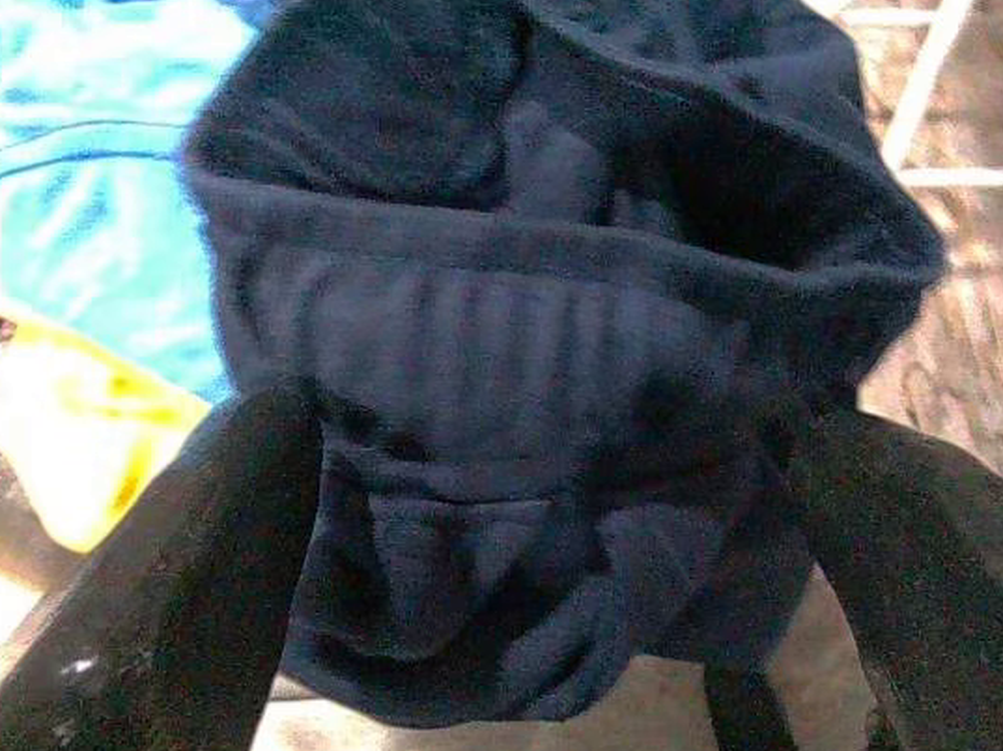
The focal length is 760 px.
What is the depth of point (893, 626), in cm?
8.0
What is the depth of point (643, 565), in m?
0.126
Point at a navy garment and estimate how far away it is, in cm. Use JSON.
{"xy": [553, 204], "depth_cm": 13.2}
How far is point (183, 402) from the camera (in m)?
0.191
